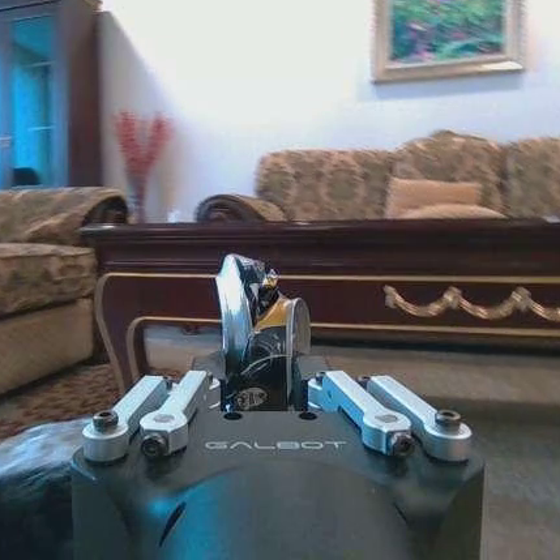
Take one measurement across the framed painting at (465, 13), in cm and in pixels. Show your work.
True span ≈ 77.7 cm
Edge pixels: (374, 21), (522, 9)
Apparent span = √((522 - 374)² + (21 - 9)²) = 148 px
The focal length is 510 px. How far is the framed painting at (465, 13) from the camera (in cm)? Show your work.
Depth = focal length · true span / apparent span = 510 · 77.7 / 148 = 267.8 cm
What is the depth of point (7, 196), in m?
2.020
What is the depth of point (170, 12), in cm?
335.0
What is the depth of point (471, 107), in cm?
282.9
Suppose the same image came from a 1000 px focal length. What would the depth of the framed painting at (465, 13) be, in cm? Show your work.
Depth = focal length · true span / apparent span = 1000 · 77.7 / 148 = 525.0 cm
